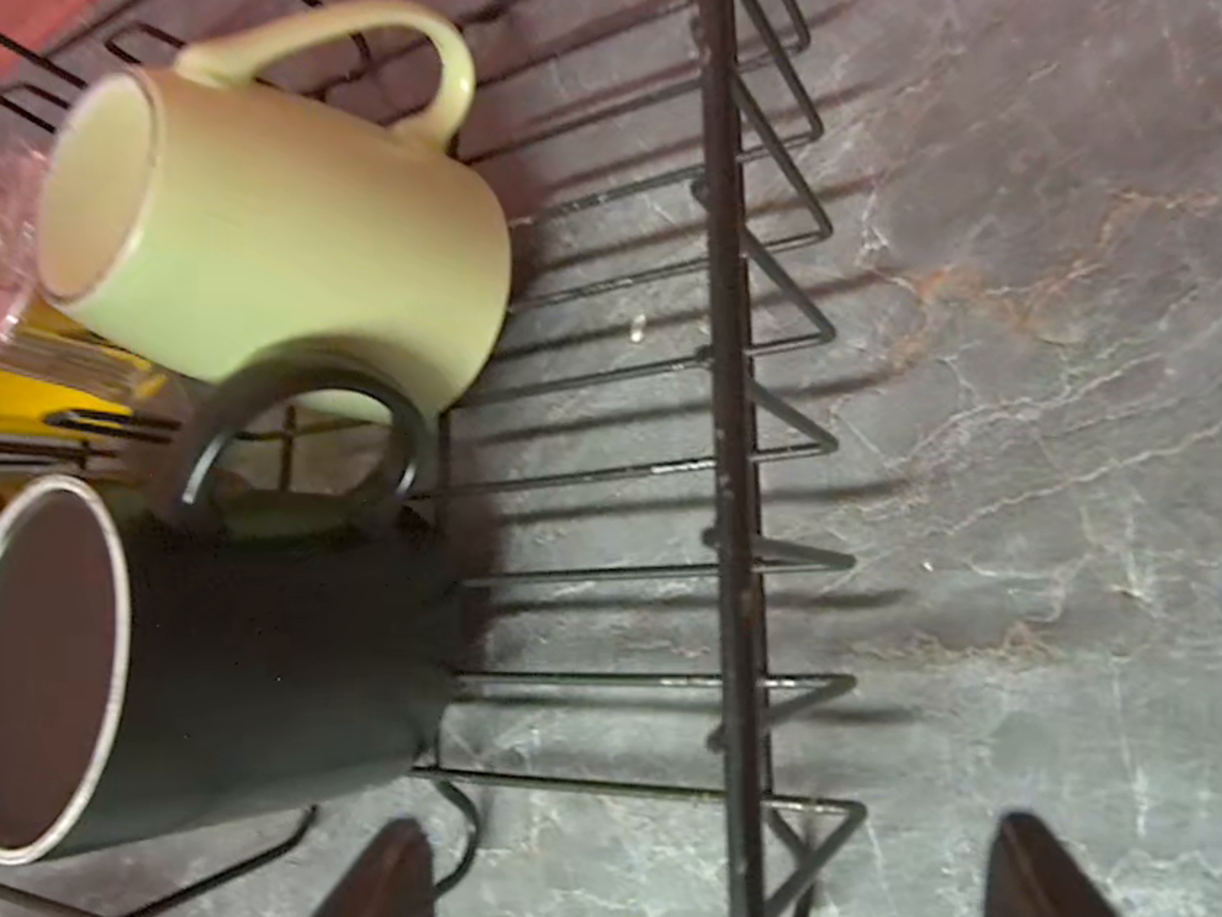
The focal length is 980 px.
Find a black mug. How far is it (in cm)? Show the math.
Position in the image: (209, 649)
Edges: (159, 462), (232, 819)
Apparent span = sqrt((232 - 159)^2 + (819 - 462)^2) = 364 px
Physical span ≈ 8.1 cm
Distance from the camera = focal length * physical span / apparent span = 980 * 8.1 / 364 = 21.8 cm
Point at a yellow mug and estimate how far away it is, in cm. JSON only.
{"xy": [248, 223], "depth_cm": 23.7}
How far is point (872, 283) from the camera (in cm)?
26.5
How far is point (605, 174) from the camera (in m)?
0.325
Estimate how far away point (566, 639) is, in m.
0.298
